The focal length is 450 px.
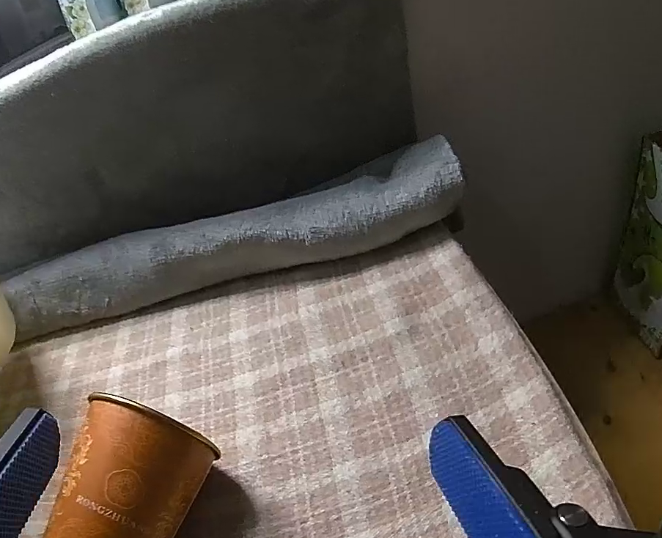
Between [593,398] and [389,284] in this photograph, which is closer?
[389,284]

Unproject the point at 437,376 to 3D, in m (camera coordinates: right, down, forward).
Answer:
(0.060, 0.057, 0.239)

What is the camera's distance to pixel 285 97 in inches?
12.31

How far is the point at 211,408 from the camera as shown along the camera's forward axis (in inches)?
9.89

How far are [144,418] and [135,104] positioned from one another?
0.738 feet

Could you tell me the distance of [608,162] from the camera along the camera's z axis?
1.353 ft

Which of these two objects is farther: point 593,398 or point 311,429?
point 593,398

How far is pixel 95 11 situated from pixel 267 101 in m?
0.250

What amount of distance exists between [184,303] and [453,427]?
0.264 meters

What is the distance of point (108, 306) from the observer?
32.0 centimetres

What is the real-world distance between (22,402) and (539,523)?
0.347 metres

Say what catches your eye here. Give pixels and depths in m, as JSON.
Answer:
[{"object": "grey backrest", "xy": [165, 116], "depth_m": 0.299}, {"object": "rolled grey blanket", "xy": [237, 249], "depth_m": 0.308}, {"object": "orange cup", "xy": [127, 500], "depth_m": 0.156}, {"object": "checked cushion", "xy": [345, 412], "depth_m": 0.234}]

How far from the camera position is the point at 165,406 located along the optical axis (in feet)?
0.842

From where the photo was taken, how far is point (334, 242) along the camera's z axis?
30.8 cm

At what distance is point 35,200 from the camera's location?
30.6 centimetres

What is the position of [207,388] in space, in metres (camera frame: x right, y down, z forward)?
(-0.074, 0.073, 0.263)

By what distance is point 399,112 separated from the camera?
339 millimetres

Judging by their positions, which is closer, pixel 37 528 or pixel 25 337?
pixel 37 528
